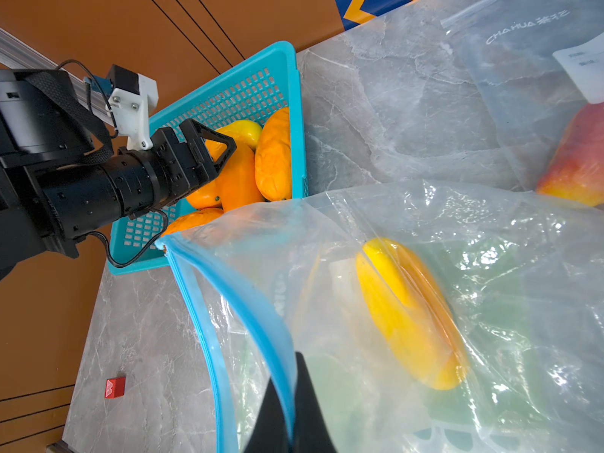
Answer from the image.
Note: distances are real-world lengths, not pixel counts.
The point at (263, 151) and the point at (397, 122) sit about nineteen centimetres from each other.
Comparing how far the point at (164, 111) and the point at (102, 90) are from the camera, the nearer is the point at (102, 90).
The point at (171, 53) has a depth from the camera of fifty centimetres.
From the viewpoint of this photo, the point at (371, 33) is forty-one centimetres away.
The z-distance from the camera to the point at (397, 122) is thirty-five centimetres.
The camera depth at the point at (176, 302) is forty-five centimetres.
